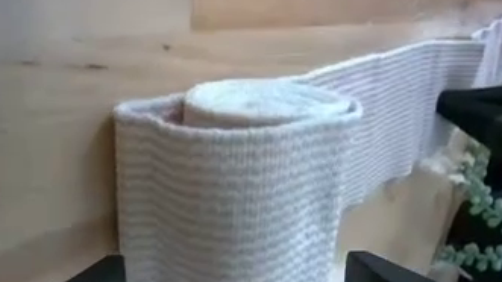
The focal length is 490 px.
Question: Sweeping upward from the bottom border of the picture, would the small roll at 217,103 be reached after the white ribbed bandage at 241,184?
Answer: Yes.

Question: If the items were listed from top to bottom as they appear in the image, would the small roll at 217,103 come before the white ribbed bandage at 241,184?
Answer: Yes.

